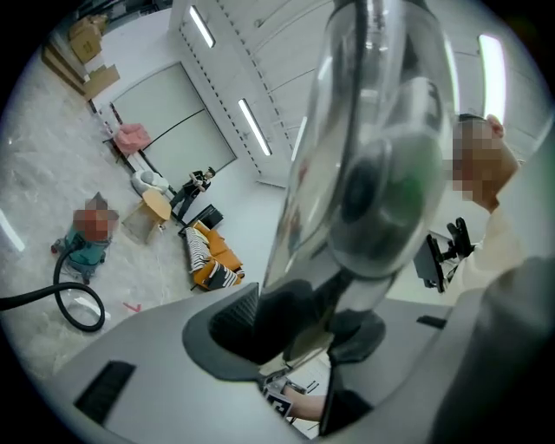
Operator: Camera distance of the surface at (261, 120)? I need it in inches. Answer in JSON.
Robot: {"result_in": 93.2}
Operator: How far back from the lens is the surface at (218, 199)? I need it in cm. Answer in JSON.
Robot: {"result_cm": 383.7}
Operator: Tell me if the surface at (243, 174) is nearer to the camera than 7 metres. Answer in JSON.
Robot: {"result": true}
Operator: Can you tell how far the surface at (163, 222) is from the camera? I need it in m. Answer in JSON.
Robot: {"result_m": 1.430}
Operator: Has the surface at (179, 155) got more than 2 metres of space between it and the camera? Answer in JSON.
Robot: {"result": true}
